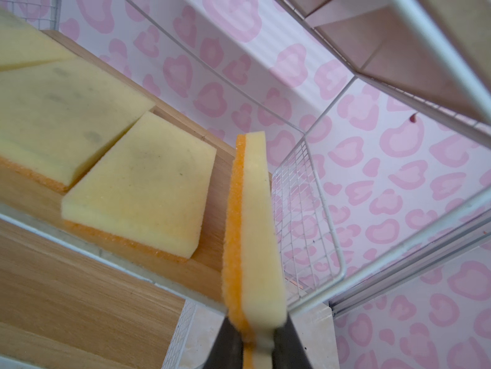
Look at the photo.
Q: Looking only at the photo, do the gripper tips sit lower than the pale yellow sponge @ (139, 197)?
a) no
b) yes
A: b) yes
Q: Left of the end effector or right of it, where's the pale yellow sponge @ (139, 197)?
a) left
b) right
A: a) left
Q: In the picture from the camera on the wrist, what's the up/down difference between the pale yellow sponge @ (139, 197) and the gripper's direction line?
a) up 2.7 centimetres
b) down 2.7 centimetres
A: a) up 2.7 centimetres
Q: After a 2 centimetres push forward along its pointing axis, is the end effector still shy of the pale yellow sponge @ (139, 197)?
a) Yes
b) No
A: a) Yes
